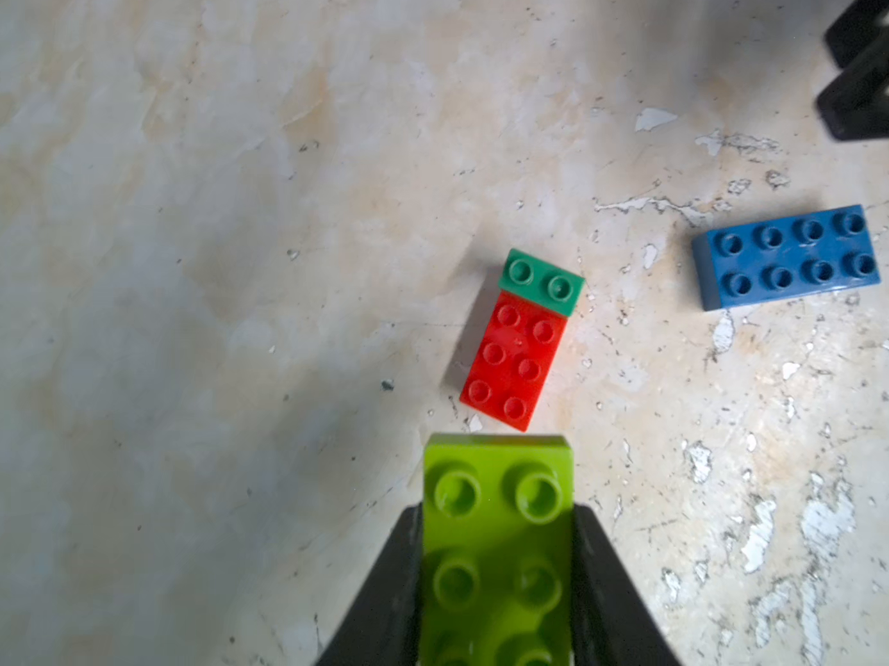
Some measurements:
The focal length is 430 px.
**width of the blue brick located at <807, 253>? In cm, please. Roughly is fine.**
3 cm.

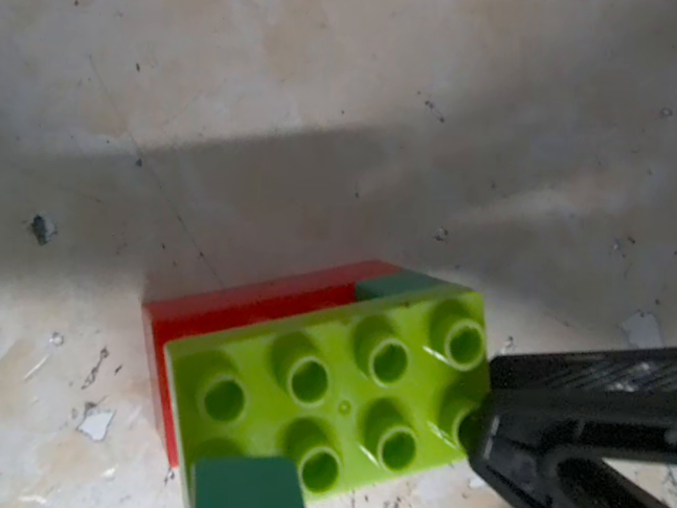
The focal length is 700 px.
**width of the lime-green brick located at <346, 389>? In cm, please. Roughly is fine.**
3 cm.

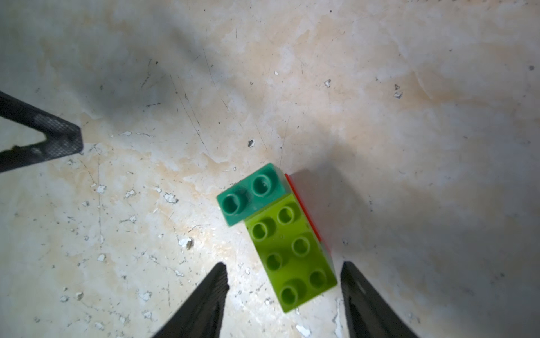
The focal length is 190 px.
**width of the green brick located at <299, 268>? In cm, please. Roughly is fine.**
3 cm.

